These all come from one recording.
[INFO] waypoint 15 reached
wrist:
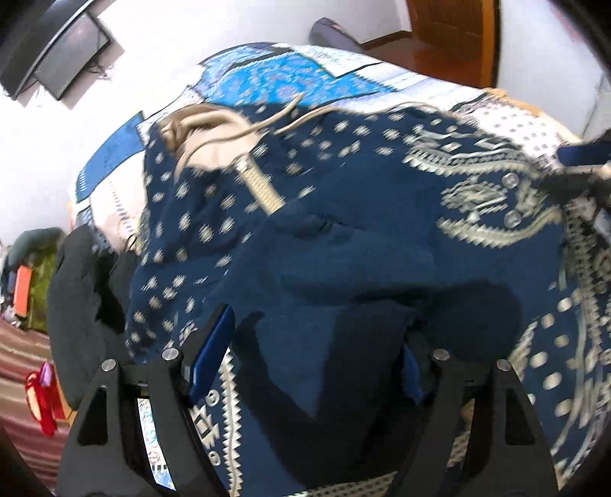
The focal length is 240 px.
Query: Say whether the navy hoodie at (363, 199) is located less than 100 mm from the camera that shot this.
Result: No.
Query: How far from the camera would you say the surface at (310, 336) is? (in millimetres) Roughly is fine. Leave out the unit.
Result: 111
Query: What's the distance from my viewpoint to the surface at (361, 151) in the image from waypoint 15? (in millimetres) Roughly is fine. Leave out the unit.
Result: 185
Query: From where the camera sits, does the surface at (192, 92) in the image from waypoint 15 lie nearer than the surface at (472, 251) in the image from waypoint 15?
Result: No.
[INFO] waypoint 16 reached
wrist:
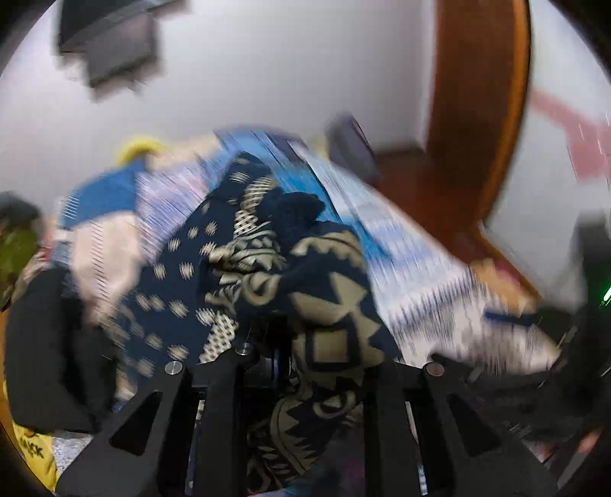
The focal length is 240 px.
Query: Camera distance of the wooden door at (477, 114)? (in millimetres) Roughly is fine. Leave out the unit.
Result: 1132
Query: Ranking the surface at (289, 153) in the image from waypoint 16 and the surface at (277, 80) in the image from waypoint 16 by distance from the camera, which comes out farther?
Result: surface at (277, 80) in the image from waypoint 16
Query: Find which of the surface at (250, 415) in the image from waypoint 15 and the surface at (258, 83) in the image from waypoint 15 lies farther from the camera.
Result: surface at (258, 83) in the image from waypoint 15
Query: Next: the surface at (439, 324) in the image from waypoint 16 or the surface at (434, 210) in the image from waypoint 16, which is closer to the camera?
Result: surface at (439, 324) in the image from waypoint 16
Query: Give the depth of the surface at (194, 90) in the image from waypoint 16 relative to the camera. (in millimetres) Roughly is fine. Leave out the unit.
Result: 894
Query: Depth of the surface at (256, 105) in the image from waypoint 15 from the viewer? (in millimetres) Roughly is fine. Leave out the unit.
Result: 253
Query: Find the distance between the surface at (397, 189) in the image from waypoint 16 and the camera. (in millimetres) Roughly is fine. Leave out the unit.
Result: 1353
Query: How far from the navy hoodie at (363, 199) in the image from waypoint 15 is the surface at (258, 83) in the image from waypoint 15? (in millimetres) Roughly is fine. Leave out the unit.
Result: 332
